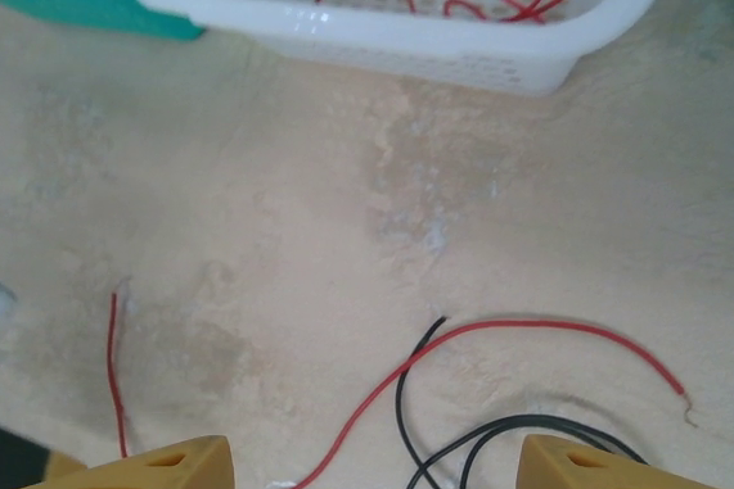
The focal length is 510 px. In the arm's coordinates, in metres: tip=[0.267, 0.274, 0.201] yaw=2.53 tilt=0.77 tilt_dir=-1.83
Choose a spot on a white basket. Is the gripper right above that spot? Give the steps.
White basket: pixel (363, 26)
Spot straight below the gripper: (491, 424)
Offset right in the image ~ -0.031 m
Offset up in the image ~ 0.163 m
Image right, in the arm's axes = (cos(yaw), sin(yaw)) = (cos(2.53), sin(2.53)) = (-0.819, 0.574)
Image up, in the arm's axes = (-sin(yaw), cos(yaw)) = (-0.574, -0.819)
Move = offset right * image right + offset up * image up = -0.031 * (-0.819, 0.574) + 0.163 * (-0.574, -0.819) = (-0.068, -0.151) m
Goal = tip + move = (0.267, 0.274) + (-0.068, -0.151) = (0.199, 0.123) m
Length of the move = sqrt((-0.068)**2 + (-0.151)**2) = 0.166 m
Lined up (within 0.02 m)? 0.166 >= 0.02, so no
